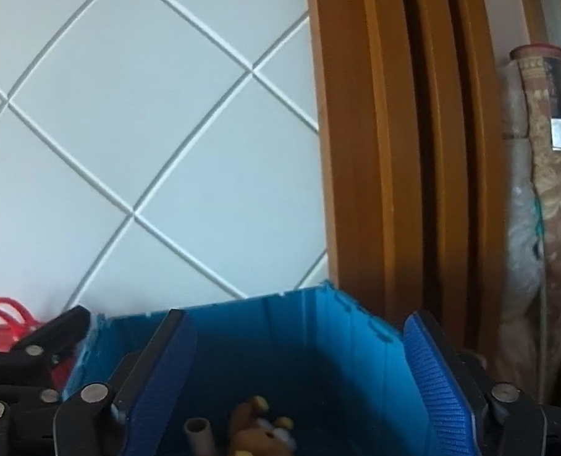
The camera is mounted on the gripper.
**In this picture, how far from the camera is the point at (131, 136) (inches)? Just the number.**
29.9

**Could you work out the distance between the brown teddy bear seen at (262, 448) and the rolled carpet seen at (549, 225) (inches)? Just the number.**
37.6

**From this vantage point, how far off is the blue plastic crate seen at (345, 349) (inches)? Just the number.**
21.5

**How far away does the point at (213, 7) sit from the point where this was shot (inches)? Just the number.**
29.8

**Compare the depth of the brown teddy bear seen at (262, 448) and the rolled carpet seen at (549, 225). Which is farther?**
rolled carpet

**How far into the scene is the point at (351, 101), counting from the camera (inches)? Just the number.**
30.0

